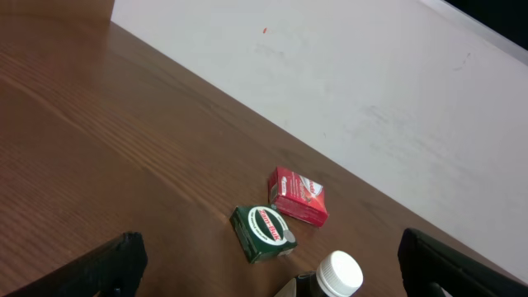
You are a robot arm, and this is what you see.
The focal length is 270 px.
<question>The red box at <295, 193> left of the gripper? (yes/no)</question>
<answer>no</answer>
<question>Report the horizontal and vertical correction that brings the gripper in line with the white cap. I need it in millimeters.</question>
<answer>right: 53 millimeters, then down: 94 millimeters</answer>
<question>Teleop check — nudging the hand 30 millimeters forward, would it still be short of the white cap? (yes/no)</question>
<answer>yes</answer>
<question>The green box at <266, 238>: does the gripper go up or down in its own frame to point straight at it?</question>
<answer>down</answer>
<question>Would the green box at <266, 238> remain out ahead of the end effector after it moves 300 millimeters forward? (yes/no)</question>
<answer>no</answer>
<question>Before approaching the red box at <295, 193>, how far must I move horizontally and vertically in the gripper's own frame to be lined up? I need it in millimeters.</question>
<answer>right: 41 millimeters, then down: 154 millimeters</answer>
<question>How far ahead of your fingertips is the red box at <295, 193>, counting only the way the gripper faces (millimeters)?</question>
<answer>246 millimeters</answer>
